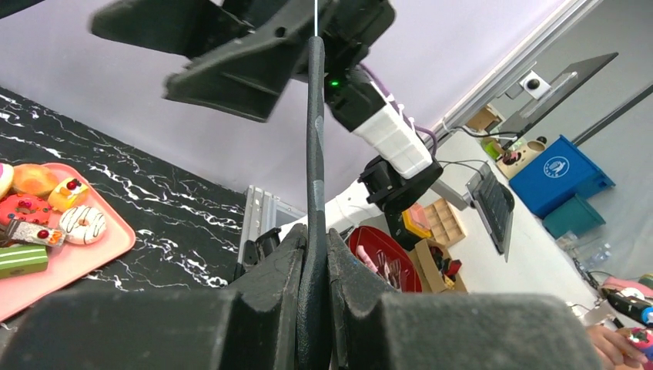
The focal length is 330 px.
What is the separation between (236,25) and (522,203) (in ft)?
8.759

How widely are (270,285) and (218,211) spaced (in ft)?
2.483

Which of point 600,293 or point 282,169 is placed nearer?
point 282,169

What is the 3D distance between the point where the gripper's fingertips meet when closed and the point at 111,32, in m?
0.199

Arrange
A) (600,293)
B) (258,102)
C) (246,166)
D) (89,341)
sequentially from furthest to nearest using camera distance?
(600,293)
(246,166)
(258,102)
(89,341)

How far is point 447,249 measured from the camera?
2.811 m

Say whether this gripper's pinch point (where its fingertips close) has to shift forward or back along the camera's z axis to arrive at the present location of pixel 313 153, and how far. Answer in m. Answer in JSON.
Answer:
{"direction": "back", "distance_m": 0.030}

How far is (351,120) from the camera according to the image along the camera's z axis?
1.330 feet

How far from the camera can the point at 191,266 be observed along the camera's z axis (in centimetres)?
65.9

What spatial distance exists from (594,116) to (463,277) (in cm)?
161.0

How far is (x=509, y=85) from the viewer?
73.7 cm

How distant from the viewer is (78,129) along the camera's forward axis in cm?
70.6

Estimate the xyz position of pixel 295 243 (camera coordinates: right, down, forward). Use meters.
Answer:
(-0.008, 0.019, 0.113)

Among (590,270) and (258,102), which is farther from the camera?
(590,270)

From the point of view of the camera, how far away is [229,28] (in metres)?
0.267

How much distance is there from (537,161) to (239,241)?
2485 millimetres

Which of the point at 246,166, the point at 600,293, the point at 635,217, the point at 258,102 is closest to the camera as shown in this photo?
the point at 258,102

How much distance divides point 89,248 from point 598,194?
287.4 centimetres

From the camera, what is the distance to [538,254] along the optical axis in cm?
218.6

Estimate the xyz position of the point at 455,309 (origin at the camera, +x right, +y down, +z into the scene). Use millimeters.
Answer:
(13, 12, 32)

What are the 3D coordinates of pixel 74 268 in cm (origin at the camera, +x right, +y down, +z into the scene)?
(-39.2, 12.8, 52.4)

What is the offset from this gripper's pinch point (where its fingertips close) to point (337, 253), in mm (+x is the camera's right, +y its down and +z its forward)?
(8, 3, -46)

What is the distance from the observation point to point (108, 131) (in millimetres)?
753

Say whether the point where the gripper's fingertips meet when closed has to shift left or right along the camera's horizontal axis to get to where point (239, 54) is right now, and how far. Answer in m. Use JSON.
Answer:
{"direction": "left", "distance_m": 0.045}

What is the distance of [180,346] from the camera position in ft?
0.099

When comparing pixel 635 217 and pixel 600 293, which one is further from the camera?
pixel 635 217

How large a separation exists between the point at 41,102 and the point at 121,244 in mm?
407
